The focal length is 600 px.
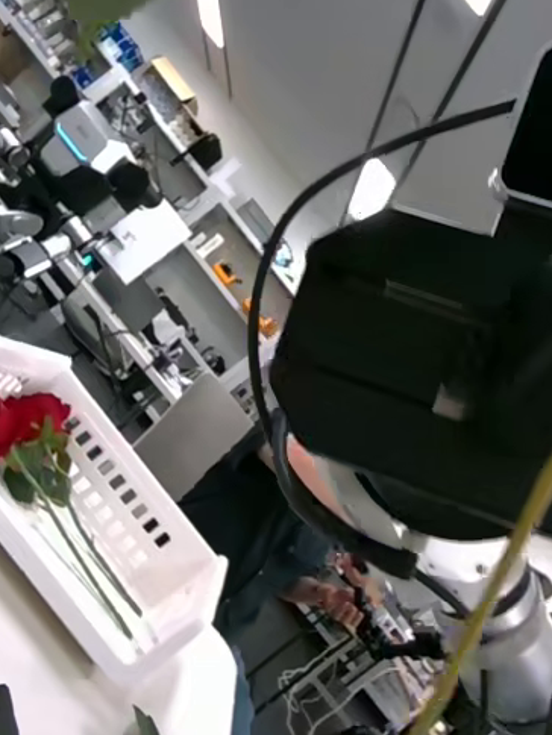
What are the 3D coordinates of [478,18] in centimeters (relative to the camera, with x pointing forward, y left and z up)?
(274.9, -91.1, 156.8)

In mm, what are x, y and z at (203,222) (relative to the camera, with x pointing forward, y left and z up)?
(6144, 727, 1466)

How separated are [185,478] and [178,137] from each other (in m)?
5.323

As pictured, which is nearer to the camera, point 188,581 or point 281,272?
point 188,581

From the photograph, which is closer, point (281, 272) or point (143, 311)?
point (143, 311)

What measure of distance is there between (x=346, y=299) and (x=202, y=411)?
4.922 ft

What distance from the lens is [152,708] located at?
0.611 metres

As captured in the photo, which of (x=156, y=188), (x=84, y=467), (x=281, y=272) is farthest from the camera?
(x=281, y=272)

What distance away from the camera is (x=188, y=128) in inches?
243.20

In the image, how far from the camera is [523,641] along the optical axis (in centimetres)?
35.0

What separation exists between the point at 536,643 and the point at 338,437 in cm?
29.5

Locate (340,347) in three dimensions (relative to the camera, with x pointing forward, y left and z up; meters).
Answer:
(0.149, -0.016, 0.005)

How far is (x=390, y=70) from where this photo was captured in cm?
361.1

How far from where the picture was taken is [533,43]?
260.7 centimetres

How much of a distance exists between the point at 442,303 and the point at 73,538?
0.692m

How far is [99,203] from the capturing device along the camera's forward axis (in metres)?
2.081

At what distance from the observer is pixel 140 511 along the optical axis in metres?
0.813

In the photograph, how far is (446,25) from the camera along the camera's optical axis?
2.926 metres

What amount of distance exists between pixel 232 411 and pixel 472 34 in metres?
2.311

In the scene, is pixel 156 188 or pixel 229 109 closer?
pixel 156 188

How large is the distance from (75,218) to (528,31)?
2.046m

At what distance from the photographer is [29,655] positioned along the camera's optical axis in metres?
0.496

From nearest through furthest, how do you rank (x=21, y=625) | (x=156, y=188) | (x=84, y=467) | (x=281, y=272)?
1. (x=21, y=625)
2. (x=84, y=467)
3. (x=156, y=188)
4. (x=281, y=272)
